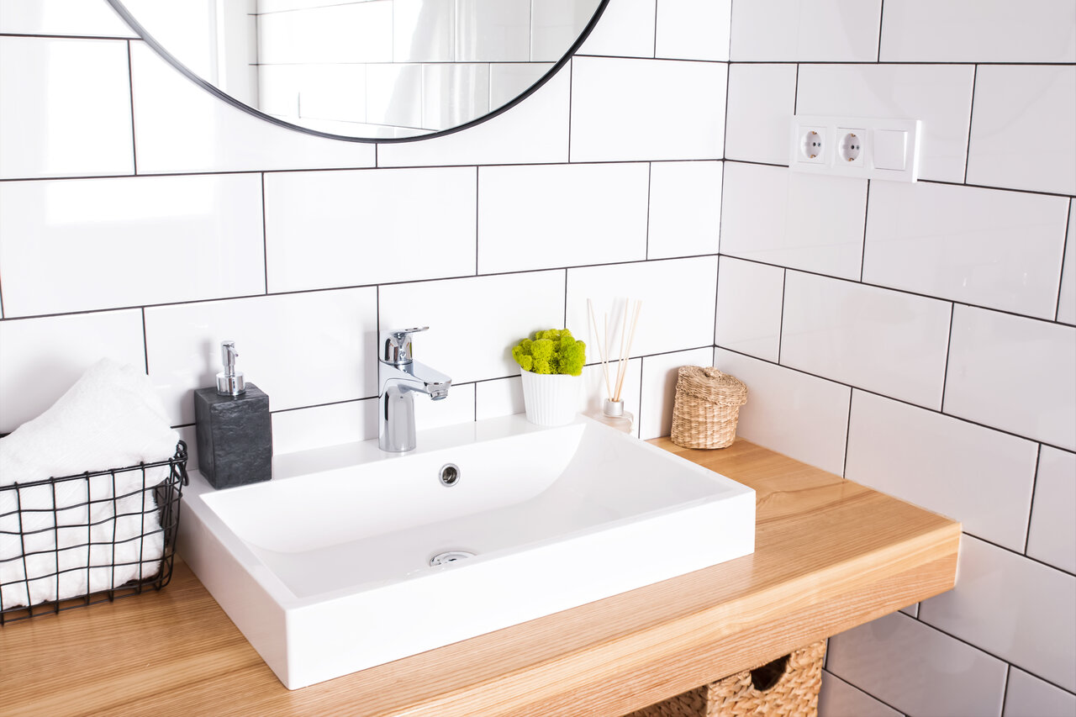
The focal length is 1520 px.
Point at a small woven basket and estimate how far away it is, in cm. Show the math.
Pixel: (706, 407)
Edges: (698, 447), (714, 368)
Apparent span = √((714 − 698)² + (447 − 368)²) = 81 px
Actual span ≈ 11.3 cm
Depth = focal length × actual span / apparent span = 1520 × 11.3 / 81 = 212.0 cm
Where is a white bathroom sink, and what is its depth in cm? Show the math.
Pixel: (493, 524)
Edges: (196, 571), (751, 493)
Apparent span = √((751 − 196)² + (571 − 493)²) = 560 px
Actual span ≈ 66.3 cm
Depth = focal length × actual span / apparent span = 1520 × 66.3 / 560 = 180.0 cm
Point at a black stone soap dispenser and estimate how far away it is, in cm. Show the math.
Pixel: (233, 428)
Edges: (226, 341), (238, 484)
Apparent span = √((238 − 226)² + (484 − 341)²) = 144 px
Actual span ≈ 16.8 cm
Depth = focal length × actual span / apparent span = 1520 × 16.8 / 144 = 177.3 cm
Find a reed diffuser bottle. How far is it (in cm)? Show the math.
Pixel: (615, 383)
Edges: (614, 428), (625, 299)
Apparent span = √((625 − 614)² + (428 − 299)²) = 129 px
Actual span ≈ 17.9 cm
Depth = focal length × actual span / apparent span = 1520 × 17.9 / 129 = 210.9 cm
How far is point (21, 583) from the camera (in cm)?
162.0
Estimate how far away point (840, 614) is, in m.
1.81
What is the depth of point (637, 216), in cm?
213.3
